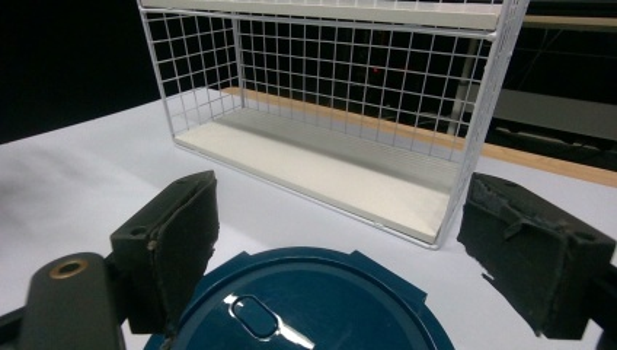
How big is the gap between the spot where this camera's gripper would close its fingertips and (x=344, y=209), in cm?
23.5

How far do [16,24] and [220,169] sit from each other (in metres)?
0.445

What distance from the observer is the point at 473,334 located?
0.226m

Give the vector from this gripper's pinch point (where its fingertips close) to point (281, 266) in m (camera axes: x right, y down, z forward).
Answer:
(-0.025, 0.051, 0.086)

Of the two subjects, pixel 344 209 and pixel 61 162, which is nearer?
pixel 344 209

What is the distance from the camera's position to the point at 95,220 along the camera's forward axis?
0.331 meters

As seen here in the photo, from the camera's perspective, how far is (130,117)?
578mm

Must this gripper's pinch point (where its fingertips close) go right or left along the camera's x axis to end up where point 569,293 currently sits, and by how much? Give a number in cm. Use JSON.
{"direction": "right", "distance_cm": 4.1}

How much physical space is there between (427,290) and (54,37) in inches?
28.01

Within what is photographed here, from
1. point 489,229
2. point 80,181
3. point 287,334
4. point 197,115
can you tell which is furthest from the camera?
point 197,115

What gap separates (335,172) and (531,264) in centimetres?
32.7

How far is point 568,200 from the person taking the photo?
36.7 centimetres

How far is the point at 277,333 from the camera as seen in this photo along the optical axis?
17.1 cm

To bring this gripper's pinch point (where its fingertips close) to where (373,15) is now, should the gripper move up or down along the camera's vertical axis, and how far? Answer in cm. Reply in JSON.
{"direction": "up", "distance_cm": 13.0}

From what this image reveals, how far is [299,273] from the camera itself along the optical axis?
0.193 metres

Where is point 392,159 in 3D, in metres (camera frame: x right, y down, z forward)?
(0.111, -0.020, 0.419)

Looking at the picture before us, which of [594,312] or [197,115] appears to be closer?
[594,312]

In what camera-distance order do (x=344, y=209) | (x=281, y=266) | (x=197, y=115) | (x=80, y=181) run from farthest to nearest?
(x=197, y=115), (x=80, y=181), (x=344, y=209), (x=281, y=266)

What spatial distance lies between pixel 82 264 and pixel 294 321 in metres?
0.135

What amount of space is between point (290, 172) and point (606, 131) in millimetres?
1411

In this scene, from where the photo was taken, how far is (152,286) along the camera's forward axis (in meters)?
0.066

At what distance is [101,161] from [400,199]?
405 millimetres

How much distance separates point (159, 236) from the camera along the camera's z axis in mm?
65

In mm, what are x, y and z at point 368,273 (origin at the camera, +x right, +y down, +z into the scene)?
(36, 58, 187)

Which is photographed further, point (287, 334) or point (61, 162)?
point (61, 162)

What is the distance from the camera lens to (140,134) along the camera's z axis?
513 millimetres

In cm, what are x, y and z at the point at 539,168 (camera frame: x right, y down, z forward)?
(31.9, -0.9, 43.4)
